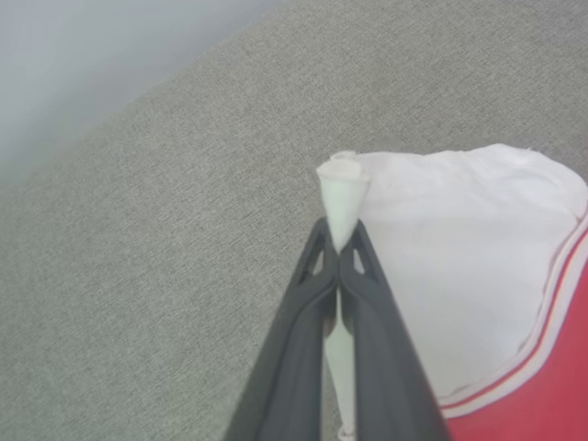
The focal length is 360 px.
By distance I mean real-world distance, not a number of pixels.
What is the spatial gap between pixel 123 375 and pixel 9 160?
37.9 centimetres

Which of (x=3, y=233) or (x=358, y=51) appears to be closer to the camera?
(x=358, y=51)

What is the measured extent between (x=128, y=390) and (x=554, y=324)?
244 mm

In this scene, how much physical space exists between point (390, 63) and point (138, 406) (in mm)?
272

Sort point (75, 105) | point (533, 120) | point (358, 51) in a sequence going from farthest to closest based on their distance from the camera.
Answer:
point (75, 105) → point (358, 51) → point (533, 120)

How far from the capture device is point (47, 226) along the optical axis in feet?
0.948

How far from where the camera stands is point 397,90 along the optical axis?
0.236 meters

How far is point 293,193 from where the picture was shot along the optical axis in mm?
236

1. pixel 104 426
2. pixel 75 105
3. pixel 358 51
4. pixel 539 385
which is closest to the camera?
pixel 539 385

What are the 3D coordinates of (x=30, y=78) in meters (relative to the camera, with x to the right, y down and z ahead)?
(-0.278, -0.151, 0.409)

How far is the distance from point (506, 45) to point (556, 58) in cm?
3.5

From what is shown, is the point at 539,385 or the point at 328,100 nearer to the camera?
the point at 539,385

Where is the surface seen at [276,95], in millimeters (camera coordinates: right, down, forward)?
(-13, -92, 265)

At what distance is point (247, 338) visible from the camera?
0.716ft

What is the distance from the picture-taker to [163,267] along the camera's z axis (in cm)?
24.7

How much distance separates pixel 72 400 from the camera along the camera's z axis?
0.239 m

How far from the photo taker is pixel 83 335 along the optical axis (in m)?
0.249

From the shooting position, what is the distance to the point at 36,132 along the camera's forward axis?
1.521ft

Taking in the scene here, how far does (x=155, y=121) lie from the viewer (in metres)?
0.294

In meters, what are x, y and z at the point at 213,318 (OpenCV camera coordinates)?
(-0.047, 0.058, 0.227)

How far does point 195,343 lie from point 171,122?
16.3 centimetres

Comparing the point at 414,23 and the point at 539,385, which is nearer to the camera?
the point at 539,385

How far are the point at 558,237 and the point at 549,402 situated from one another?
0.086 metres
